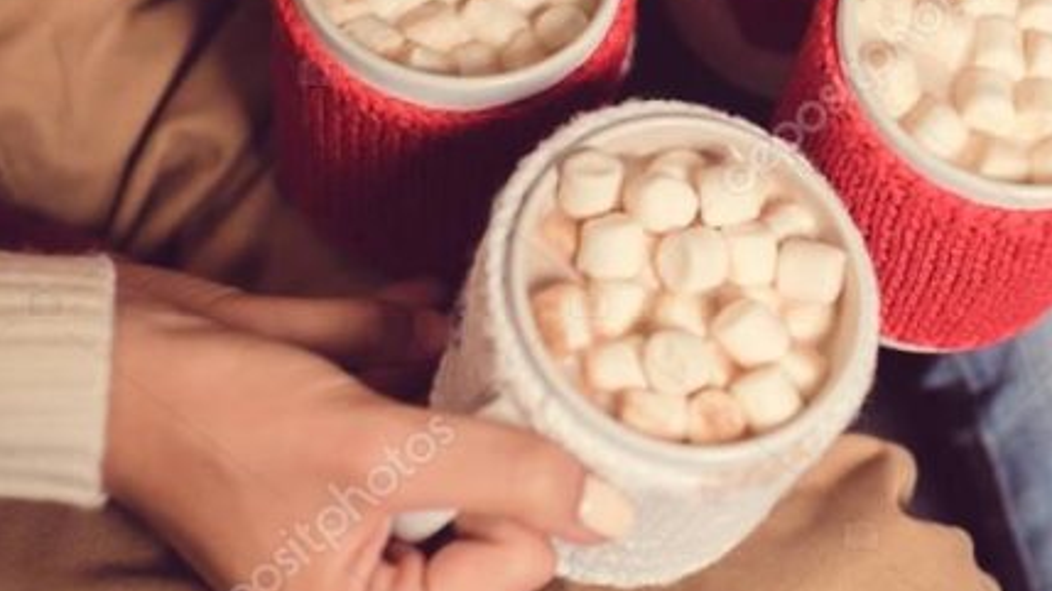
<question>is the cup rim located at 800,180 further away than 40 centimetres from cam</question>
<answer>Yes</answer>
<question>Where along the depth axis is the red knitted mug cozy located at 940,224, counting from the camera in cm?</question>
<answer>Approx. 57.4 centimetres</answer>
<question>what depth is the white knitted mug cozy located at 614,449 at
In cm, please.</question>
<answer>Approx. 52.4 centimetres</answer>
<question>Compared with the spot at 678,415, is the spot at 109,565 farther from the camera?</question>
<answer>Yes</answer>
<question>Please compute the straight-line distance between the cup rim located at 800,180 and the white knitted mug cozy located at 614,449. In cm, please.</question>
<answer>Approx. 7.9 centimetres</answer>
